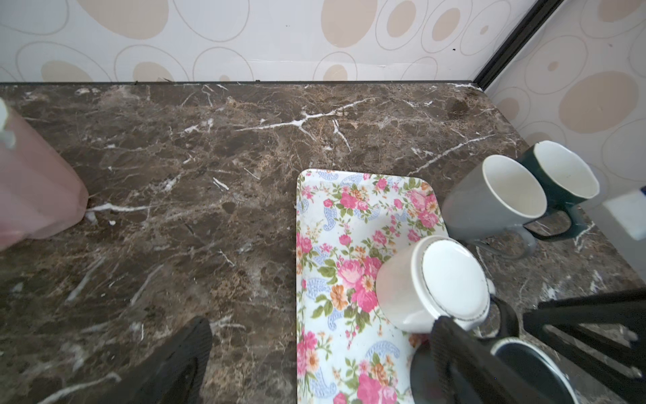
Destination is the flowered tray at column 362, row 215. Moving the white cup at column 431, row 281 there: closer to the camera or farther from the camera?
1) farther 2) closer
1
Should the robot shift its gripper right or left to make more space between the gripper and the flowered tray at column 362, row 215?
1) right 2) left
2
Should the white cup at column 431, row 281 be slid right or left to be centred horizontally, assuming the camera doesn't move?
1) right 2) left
2
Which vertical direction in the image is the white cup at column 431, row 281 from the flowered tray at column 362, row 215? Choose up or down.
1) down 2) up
1
